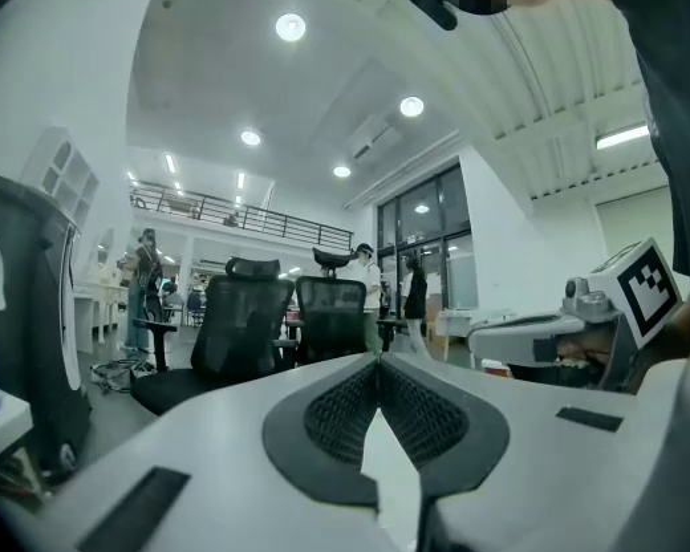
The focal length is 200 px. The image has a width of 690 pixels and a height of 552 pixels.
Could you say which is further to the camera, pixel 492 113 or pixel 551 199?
pixel 551 199

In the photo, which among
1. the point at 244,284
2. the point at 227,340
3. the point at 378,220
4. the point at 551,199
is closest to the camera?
the point at 227,340

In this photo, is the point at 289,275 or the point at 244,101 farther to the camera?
the point at 289,275

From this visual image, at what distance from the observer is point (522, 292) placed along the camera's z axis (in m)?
2.756

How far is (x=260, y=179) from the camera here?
21.351 feet

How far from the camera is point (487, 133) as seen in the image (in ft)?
4.440

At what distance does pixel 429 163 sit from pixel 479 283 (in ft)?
11.563

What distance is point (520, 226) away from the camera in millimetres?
2772

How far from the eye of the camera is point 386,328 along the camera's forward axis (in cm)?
121.2

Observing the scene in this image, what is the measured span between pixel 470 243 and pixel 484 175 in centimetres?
159.1

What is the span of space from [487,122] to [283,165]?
21.702 feet

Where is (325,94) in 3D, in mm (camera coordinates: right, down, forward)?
(-627, -4383, 3771)

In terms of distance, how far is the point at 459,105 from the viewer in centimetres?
108.9

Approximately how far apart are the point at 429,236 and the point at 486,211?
1.733 m

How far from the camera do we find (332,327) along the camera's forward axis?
4.515 ft

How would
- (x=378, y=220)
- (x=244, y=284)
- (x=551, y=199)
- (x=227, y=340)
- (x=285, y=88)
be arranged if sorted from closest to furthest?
1. (x=227, y=340)
2. (x=244, y=284)
3. (x=551, y=199)
4. (x=285, y=88)
5. (x=378, y=220)

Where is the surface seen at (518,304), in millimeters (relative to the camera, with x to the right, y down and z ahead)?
(3095, 597, 2806)

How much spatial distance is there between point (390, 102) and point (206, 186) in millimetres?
6583

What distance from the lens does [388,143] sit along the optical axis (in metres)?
4.799

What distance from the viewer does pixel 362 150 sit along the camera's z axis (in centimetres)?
455.1

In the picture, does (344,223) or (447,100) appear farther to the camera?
(344,223)

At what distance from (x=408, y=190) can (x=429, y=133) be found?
189.0 cm

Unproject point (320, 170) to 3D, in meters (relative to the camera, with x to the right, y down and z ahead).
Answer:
(-0.975, -3.809, 6.684)
